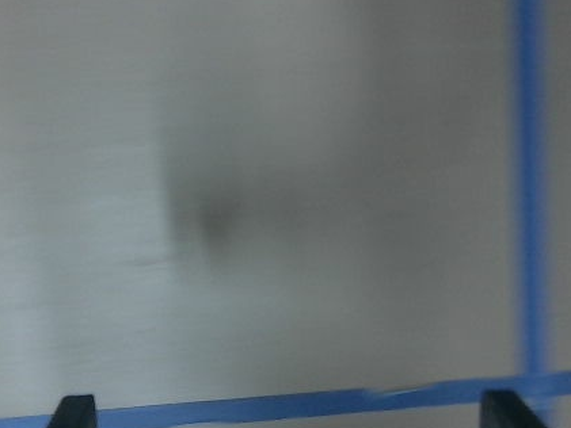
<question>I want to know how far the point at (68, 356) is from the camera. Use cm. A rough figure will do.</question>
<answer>26 cm.</answer>
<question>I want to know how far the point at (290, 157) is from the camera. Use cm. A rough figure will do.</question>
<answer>24 cm.</answer>
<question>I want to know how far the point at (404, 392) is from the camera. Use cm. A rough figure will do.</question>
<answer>27 cm.</answer>
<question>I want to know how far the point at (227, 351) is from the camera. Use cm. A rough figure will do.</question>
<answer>26 cm.</answer>
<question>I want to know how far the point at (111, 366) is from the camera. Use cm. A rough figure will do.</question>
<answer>26 cm.</answer>
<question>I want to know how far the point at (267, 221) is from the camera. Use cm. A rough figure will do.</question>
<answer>25 cm.</answer>
